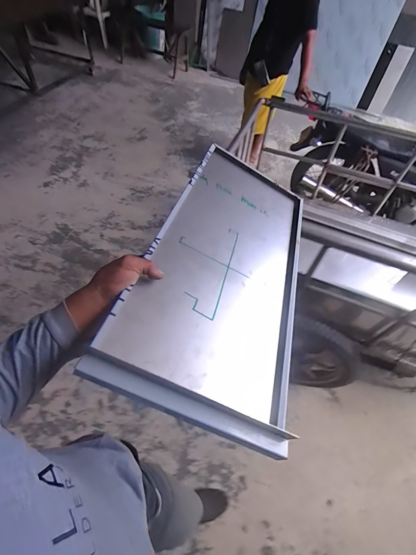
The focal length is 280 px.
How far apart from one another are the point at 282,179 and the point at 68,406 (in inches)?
81.53

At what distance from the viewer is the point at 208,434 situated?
1.26 meters

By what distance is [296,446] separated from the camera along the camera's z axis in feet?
3.98

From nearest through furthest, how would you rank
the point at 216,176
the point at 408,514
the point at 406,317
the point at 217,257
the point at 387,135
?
the point at 217,257 < the point at 216,176 < the point at 406,317 < the point at 408,514 < the point at 387,135

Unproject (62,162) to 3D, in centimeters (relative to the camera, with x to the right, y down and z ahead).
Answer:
(-106.4, -84.1, 203.8)

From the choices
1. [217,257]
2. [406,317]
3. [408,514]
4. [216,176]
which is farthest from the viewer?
[408,514]

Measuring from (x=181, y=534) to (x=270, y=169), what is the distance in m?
2.27

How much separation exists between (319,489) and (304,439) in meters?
0.18

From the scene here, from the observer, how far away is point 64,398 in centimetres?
126.3

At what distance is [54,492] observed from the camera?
23.4 cm

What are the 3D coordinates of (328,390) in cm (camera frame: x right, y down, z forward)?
(61.3, 57.3, 141.8)

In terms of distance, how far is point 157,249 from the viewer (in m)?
0.49

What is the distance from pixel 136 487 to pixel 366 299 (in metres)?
0.99

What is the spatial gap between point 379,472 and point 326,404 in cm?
31.5

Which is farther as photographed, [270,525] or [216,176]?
[270,525]

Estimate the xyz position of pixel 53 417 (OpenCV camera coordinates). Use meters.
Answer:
(-0.675, 0.614, 1.223)

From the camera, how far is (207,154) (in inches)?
26.89

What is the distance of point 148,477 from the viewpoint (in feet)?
1.81

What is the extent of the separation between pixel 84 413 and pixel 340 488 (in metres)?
1.14

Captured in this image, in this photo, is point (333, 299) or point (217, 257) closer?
point (217, 257)

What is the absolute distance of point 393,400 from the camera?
130.9 cm

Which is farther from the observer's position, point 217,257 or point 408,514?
point 408,514

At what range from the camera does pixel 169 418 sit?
126.2 centimetres
